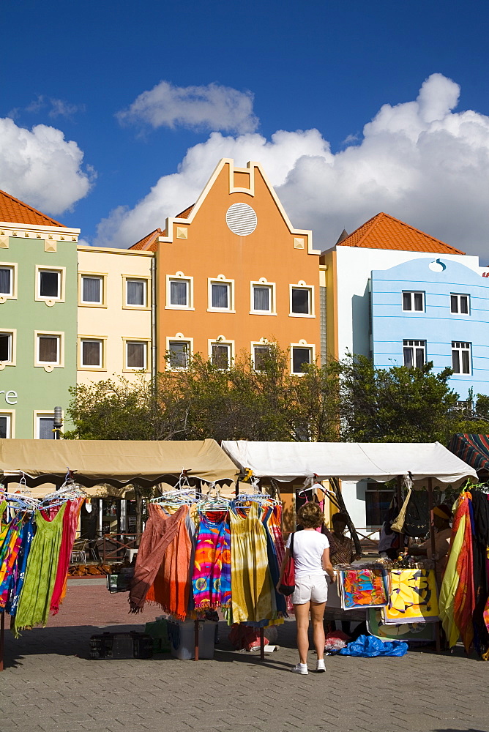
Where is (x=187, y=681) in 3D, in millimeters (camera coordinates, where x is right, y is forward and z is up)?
(-608, 10000, -3378)

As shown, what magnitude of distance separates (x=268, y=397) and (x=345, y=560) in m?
24.5

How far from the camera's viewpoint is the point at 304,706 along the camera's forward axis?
8.68 m

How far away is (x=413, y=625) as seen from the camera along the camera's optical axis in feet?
40.3

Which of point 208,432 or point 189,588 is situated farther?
point 208,432

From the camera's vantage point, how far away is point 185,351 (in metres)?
40.3

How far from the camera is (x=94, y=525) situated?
3791 cm

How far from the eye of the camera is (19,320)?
38750 mm

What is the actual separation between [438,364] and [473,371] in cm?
188

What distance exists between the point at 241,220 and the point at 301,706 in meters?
35.2

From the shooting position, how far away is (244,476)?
40.9ft

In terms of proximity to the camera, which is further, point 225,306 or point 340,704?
point 225,306

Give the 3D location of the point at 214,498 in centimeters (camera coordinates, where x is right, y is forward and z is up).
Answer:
(-39, 1191, -169)

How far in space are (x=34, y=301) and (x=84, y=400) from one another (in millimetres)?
4929

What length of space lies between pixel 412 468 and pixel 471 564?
180 centimetres

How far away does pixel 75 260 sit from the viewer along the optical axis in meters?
39.7

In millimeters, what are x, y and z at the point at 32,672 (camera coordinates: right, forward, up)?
(-2380, 10477, -3440)

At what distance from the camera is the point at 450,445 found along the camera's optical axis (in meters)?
15.3

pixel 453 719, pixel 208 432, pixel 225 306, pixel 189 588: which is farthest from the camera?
pixel 225 306

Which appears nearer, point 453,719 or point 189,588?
point 453,719

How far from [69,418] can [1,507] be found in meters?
28.1

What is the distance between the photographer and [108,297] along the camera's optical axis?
132 feet

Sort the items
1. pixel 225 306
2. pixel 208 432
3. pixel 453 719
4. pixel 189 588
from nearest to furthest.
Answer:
pixel 453 719 < pixel 189 588 < pixel 208 432 < pixel 225 306
